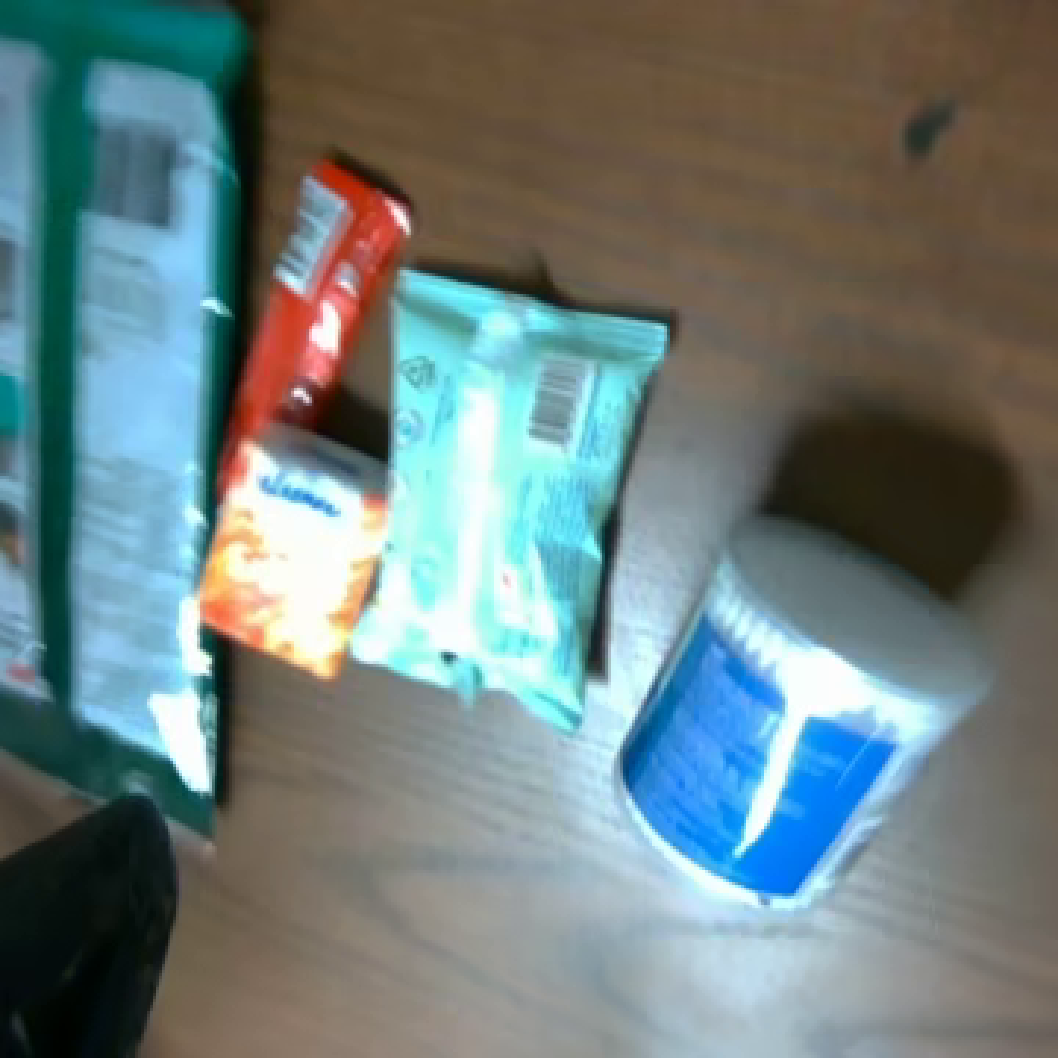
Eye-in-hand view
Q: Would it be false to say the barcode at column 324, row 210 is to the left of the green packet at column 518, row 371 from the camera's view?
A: no
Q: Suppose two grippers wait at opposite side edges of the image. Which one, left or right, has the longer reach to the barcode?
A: right
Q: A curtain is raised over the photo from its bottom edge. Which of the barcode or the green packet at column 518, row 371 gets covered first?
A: the green packet
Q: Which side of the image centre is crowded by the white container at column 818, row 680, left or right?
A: right
